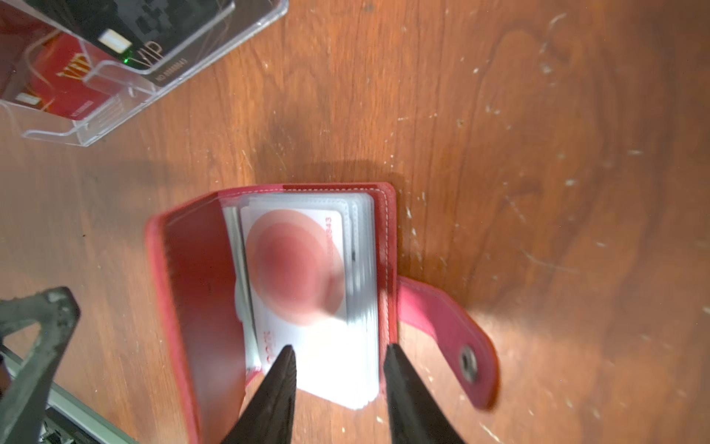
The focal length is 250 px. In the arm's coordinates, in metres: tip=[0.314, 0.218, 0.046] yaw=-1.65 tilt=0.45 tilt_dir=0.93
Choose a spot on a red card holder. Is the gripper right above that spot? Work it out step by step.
Red card holder: at (420, 302)
Where the gripper would land: (352, 331)
Gap right in the picture ≈ 0.026 m
Gap up in the picture ≈ 0.012 m
Picture right, in the arm's axes = (cos(yaw), sin(yaw)) = (cos(-1.65), sin(-1.65)) = (-0.079, -0.997)
Picture up, in the arm's axes = (-sin(yaw), cos(yaw)) = (0.997, -0.079)
Move = gap right * picture right + gap up * picture up = 0.026 * (-0.079, -0.997) + 0.012 * (0.997, -0.079) = (0.010, -0.027) m
New position = tip + move = (0.314, 0.218) + (0.010, -0.027) = (0.324, 0.191) m
Length of the move = sqrt(0.010^2 + (-0.027)^2) = 0.029 m
Lined up (within 0.02 m)? 0.029 >= 0.02, so no
